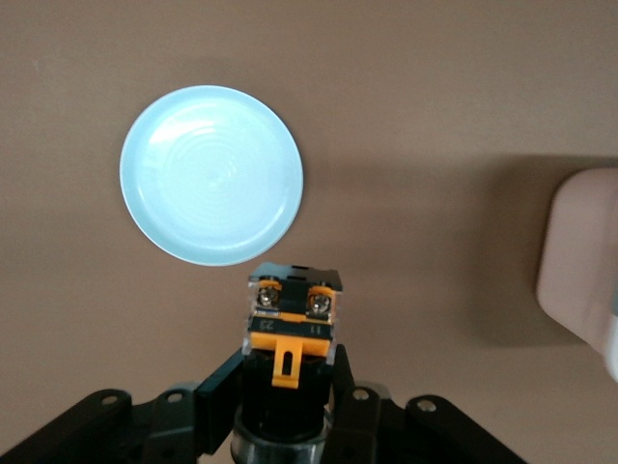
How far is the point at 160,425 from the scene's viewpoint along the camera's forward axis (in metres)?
0.098

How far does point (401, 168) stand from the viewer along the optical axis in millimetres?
431

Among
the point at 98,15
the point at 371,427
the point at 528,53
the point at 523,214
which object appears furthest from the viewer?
the point at 523,214

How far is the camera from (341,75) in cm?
39.9

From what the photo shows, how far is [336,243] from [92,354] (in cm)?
31.4

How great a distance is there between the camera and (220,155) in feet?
1.301

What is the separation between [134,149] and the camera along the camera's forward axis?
37.9 centimetres

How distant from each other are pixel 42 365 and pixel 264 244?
0.294 m

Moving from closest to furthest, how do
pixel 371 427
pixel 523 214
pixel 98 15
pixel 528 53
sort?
pixel 371 427 < pixel 98 15 < pixel 528 53 < pixel 523 214

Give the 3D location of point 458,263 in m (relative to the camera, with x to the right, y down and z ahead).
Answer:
(0.183, 0.034, 0.468)

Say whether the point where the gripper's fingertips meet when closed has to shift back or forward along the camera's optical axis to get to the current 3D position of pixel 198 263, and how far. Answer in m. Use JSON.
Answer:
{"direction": "forward", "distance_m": 0.242}

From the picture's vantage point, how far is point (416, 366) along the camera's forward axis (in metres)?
0.495

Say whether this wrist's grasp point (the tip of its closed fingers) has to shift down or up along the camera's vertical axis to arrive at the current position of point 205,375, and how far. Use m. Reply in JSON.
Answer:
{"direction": "down", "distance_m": 0.109}

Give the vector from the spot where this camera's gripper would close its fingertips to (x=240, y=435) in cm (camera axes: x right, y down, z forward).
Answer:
(-1.4, 0.5, -3.8)

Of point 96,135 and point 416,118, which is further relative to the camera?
point 416,118

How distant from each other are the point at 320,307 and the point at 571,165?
1.535 ft

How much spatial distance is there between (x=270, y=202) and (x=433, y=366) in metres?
0.308

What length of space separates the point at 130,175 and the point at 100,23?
147 millimetres

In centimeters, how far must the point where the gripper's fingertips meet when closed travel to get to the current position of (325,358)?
4.4

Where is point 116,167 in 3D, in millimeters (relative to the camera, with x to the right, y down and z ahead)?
(-206, -72, 391)

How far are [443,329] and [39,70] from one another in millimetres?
536

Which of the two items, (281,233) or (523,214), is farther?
(523,214)

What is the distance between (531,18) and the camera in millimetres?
411

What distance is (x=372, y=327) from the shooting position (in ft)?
1.552

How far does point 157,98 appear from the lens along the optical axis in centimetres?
38.1

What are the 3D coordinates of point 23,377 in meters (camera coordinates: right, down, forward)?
(-0.333, 0.163, 0.429)

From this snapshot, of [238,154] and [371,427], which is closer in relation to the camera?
[371,427]
